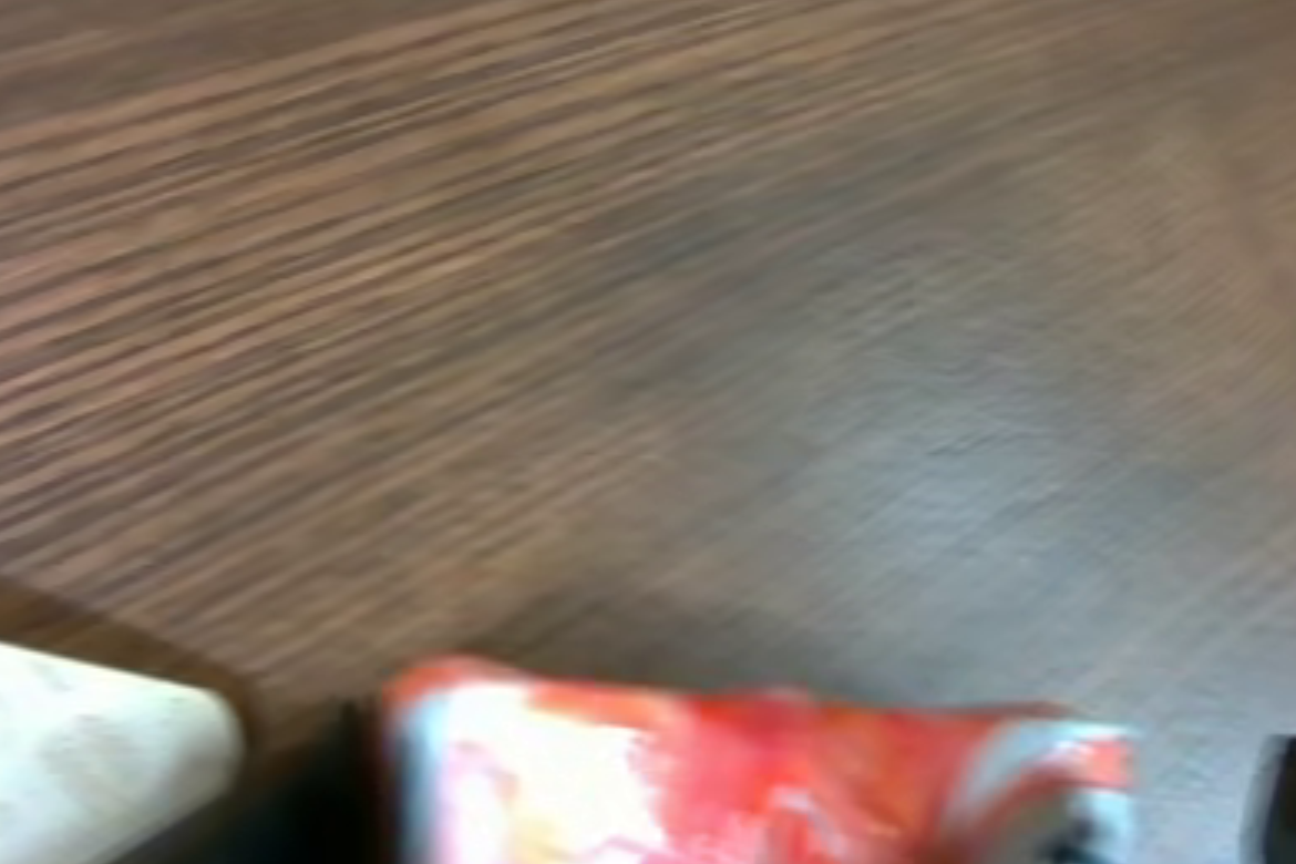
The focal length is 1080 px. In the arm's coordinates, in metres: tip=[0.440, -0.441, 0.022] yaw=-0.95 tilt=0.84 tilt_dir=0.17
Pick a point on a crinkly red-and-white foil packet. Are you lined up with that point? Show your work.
Crinkly red-and-white foil packet: pixel (739, 835)
Going straight down, the gripper lands at: (798, 799)
Offset right in the picture ≈ -0.007 m
Offset up in the picture ≈ -0.003 m
Picture right, in the arm's axes = (cos(yaw), sin(yaw)) = (cos(-0.95), sin(-0.95)) = (0.582, -0.813)
Picture up, in the arm's axes = (-sin(yaw), cos(yaw)) = (0.813, 0.582)
Move = offset right * picture right + offset up * picture up = -0.007 * (0.582, -0.813) + (-0.003) * (0.813, 0.582) = (-0.007, 0.004) m
Goal = tip + move = (0.440, -0.441) + (-0.007, 0.004) = (0.433, -0.437) m
Length of the move = sqrt((-0.007)^2 + 0.004^2) = 0.008 m
Lined up (within 0.02 m)? 0.008 < 0.02, so yes
